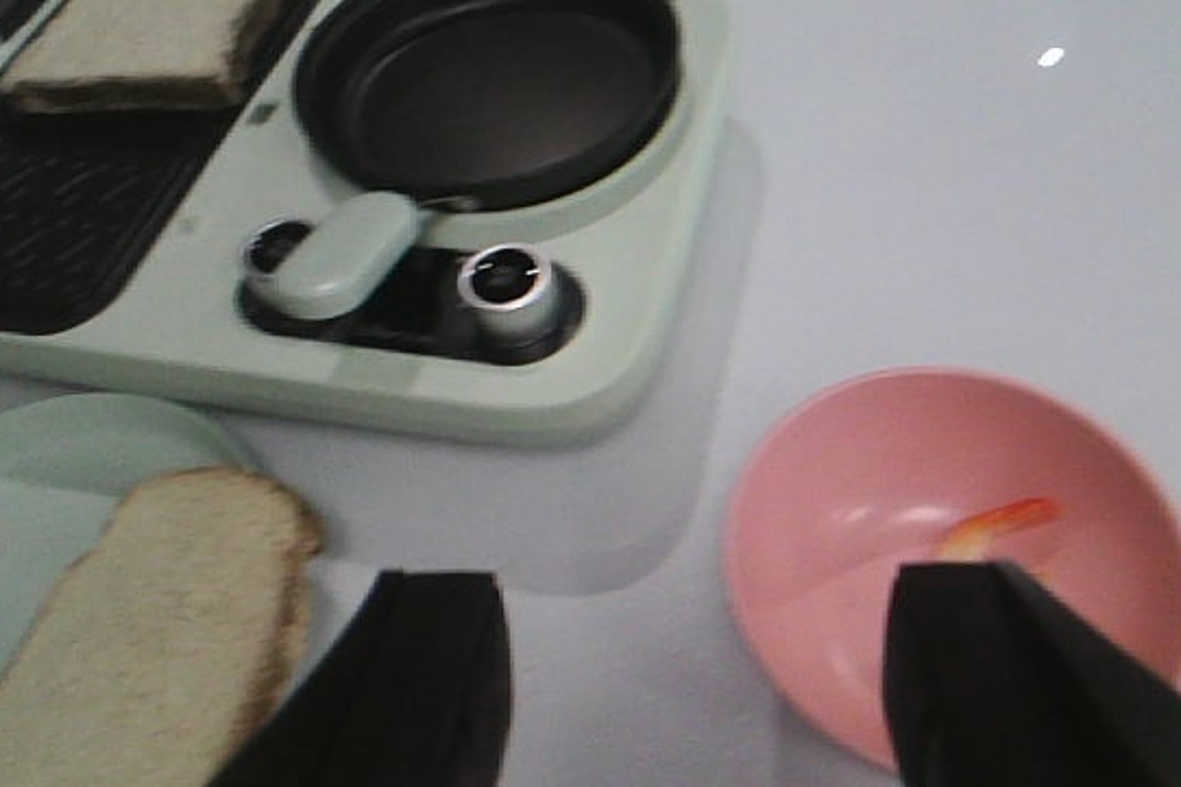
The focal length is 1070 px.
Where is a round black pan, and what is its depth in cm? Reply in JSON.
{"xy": [491, 75], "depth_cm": 47.0}
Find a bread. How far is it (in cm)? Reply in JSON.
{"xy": [155, 655], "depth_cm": 35.8}
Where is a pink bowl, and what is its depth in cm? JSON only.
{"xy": [853, 489], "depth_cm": 35.9}
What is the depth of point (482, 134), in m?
0.45
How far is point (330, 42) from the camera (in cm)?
46.2
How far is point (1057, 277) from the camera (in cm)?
44.0
